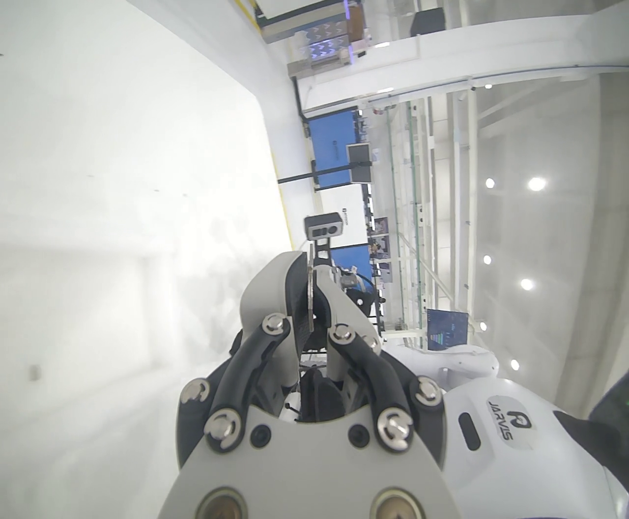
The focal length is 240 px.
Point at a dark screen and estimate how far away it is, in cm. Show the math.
Pixel: (446, 328)
Edges: (427, 329), (467, 329)
Size in pixels = 467 − 427 = 40 px
Physical size ≈ 57.0 cm
Depth = focal length × physical size ÷ size in pixels = 240 × 57.0 ÷ 40 = 342.0 cm
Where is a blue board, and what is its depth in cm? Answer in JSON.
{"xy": [333, 147], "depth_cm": 384.2}
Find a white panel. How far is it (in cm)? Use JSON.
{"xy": [354, 231], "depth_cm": 437.7}
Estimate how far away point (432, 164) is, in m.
4.427
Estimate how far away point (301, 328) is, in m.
0.112
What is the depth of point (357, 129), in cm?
378.6
